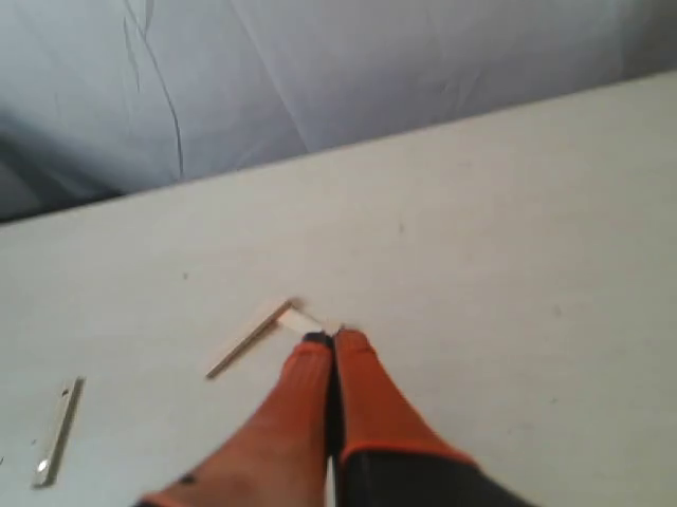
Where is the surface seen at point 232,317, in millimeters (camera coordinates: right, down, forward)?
(-110, 89, 550)

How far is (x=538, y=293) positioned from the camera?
452 mm

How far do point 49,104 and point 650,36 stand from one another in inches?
35.10

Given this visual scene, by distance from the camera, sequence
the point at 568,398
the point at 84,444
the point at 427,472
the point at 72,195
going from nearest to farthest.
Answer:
the point at 427,472 → the point at 568,398 → the point at 84,444 → the point at 72,195

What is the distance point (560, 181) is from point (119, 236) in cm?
57.1

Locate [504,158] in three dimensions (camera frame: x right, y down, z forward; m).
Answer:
(0.189, -0.084, 0.592)

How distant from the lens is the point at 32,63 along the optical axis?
80.8 centimetres

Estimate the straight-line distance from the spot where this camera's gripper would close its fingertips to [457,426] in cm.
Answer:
31.0

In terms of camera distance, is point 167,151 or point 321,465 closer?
point 321,465

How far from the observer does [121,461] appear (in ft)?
1.542

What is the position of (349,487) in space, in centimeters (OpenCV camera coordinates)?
(0.2, 3.7, 7.6)

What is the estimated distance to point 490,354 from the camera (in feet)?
1.396

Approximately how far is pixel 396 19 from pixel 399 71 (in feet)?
0.242

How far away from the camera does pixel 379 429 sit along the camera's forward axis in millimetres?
78

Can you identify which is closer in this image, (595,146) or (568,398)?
(568,398)

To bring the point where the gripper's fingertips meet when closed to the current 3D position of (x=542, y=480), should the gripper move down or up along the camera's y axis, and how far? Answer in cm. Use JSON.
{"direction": "down", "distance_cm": 13.3}

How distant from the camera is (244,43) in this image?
74.2 centimetres

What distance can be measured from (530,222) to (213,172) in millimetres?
596

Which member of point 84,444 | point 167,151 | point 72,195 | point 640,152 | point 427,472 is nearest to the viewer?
point 427,472

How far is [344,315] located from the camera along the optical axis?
504mm

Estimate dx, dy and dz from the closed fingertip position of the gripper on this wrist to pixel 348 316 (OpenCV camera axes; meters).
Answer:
(0.012, 0.049, 0.381)

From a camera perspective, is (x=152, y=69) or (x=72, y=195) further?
(x=72, y=195)

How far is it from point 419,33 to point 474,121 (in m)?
0.147

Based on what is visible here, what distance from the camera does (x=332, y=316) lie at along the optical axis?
1.664 feet

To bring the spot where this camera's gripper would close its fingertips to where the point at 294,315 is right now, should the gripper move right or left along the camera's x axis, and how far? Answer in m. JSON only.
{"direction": "left", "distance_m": 0.041}

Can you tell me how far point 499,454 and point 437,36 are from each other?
0.532m

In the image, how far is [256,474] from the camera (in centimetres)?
6.4
